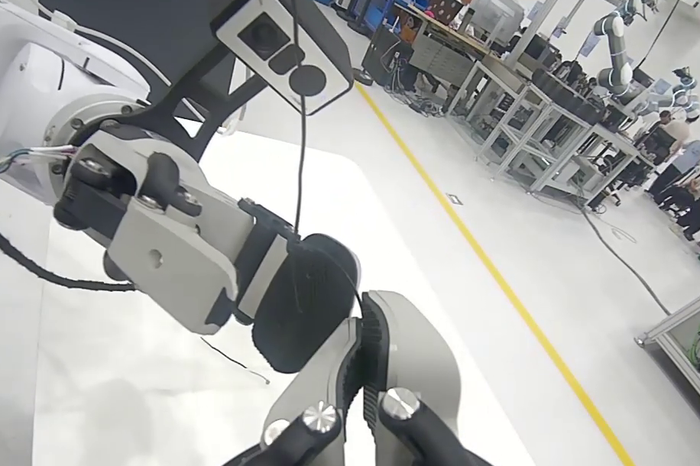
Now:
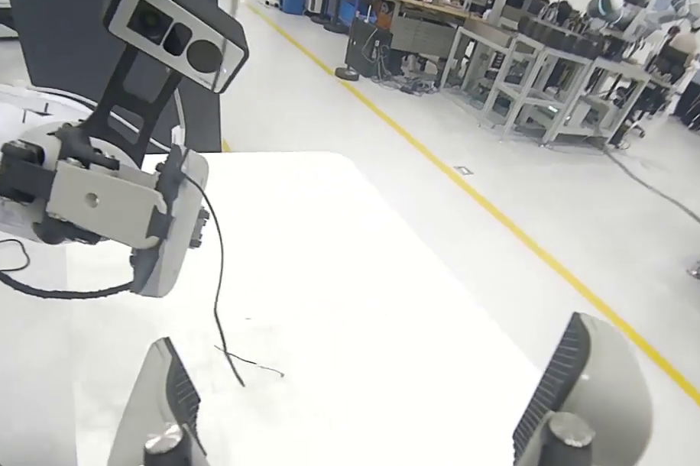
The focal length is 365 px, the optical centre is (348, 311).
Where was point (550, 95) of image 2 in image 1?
[546, 147]
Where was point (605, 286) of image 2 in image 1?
[560, 338]
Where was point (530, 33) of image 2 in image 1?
[542, 86]
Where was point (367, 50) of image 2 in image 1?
[386, 59]
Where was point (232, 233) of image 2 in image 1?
hidden
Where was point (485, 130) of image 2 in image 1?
[480, 165]
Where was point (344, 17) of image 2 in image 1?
[369, 21]
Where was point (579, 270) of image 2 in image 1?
[540, 318]
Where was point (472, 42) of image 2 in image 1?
[485, 78]
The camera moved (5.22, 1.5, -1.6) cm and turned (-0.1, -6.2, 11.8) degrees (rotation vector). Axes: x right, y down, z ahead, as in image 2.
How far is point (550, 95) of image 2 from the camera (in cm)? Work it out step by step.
In image 1: (546, 147)
Lens distortion: small
With the camera's turn undone = (546, 147) rotated by (0.1, 6.2, -11.8) degrees = (559, 92)
Disparity in x = 559 - 550 = 9 px, too small to triangulate
Depth by eye: about 377.3 cm
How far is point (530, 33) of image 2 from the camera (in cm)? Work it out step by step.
In image 1: (542, 86)
Lens distortion: too large to triangulate
Depth by eye: about 309.3 cm
